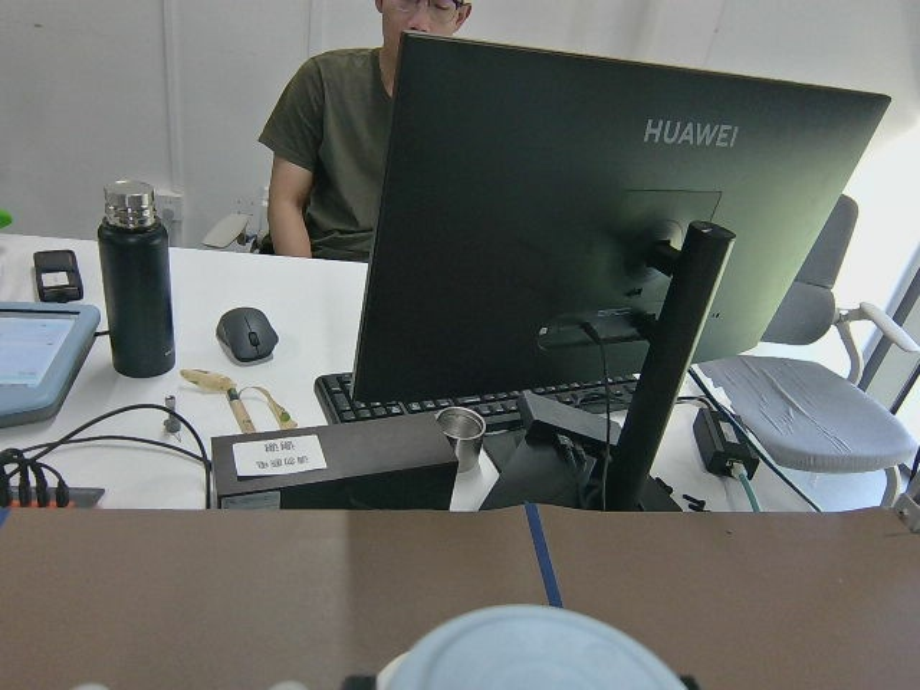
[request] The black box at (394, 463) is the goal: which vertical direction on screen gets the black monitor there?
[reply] down
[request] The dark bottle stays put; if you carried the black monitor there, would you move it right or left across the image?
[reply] left
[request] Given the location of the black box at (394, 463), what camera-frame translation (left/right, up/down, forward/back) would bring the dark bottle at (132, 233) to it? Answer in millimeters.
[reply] 290 millimeters to the right, 234 millimeters down, 75 millimeters back
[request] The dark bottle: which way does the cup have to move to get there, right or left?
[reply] left
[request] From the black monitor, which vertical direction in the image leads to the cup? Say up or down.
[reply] down
